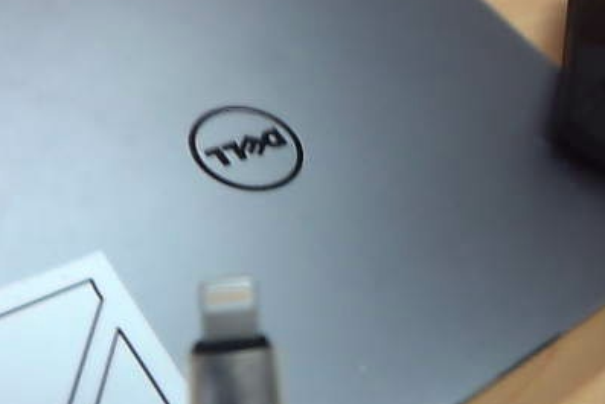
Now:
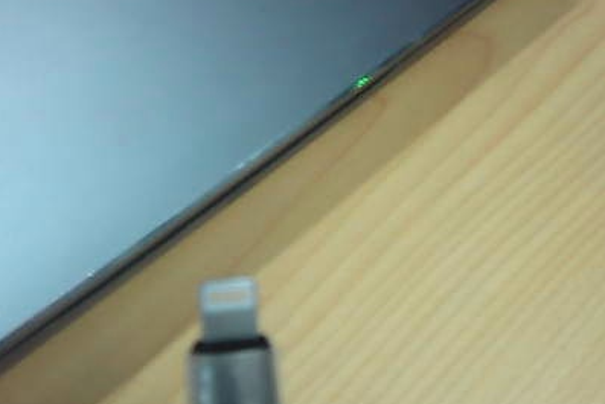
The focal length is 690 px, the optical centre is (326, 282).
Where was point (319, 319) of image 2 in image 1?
out of view
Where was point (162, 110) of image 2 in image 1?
[390, 348]
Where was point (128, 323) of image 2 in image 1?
out of view
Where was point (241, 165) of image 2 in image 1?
out of view
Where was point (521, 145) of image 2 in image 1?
out of view
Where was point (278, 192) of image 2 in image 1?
out of view
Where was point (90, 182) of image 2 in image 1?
out of view
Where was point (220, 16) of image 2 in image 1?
[436, 270]
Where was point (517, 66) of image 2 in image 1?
out of view
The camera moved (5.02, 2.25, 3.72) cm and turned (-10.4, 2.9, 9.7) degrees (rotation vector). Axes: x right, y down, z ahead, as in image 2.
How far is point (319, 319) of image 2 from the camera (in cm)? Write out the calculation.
Match in image 1: out of view, so can't triangulate
Estimated depth ≈ 17.9 cm
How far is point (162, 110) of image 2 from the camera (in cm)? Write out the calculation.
Match in image 1: (390, 348)
Lens distortion: small
Without the rotation = (390, 348) rotated by (10.4, -2.9, -9.7) degrees = (355, 214)
Disparity in x = 355 - 162 = 193 px
Pixels from centre = 355 - 326 = 29 px
Depth = (focal length × move right - pixels from centre × move ahead) / disparity = (690 × 5.02 - 29 × 3.72) / 193 = (3463.8 - 107.88) / 193 = 3355.92 / 193 = 17.4 cm
